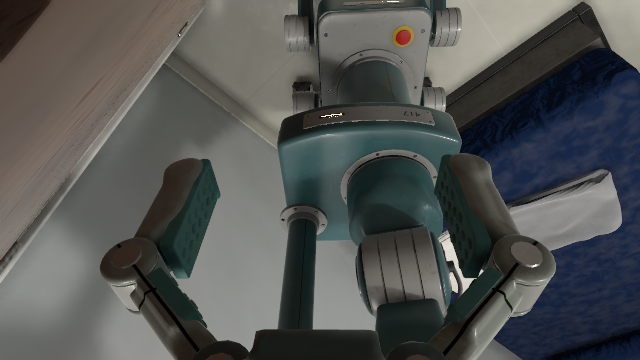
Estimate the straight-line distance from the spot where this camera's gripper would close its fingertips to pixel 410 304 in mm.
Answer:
388

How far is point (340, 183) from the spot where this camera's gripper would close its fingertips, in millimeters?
526

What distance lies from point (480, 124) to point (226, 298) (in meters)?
0.960

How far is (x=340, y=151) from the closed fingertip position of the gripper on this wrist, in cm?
48.1

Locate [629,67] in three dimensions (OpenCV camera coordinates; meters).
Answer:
(0.813, -0.296, 0.989)

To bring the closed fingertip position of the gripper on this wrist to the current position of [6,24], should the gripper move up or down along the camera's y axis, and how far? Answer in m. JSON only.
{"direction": "up", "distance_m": 0.053}

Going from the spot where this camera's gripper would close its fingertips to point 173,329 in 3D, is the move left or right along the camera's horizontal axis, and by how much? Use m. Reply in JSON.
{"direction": "left", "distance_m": 0.031}

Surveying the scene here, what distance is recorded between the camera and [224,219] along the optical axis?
1130 mm

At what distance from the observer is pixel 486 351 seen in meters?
2.037

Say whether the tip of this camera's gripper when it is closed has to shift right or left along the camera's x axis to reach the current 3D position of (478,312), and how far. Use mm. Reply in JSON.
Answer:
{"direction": "right", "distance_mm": 30}

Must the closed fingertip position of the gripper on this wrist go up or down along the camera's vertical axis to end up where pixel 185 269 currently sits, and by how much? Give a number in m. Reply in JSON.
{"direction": "down", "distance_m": 0.026}

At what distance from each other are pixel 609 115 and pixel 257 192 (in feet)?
3.533

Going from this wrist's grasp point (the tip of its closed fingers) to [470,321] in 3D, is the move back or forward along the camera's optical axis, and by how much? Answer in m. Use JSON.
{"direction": "back", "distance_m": 0.046}

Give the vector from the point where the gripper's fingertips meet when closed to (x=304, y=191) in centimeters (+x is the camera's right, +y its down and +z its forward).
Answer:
(-2.9, 2.2, 54.0)

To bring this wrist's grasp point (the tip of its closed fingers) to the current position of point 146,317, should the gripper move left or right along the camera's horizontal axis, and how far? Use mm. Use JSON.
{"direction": "left", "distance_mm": 39}

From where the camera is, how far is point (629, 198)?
49.39 inches

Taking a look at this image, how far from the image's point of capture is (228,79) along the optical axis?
56.50 inches

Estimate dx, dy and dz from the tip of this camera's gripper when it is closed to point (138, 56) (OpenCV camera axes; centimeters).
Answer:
(-4.9, -3.0, -2.2)

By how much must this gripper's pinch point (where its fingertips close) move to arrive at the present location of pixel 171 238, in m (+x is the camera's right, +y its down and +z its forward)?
(-0.038, 0.017, -0.027)

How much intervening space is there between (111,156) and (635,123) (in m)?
1.424
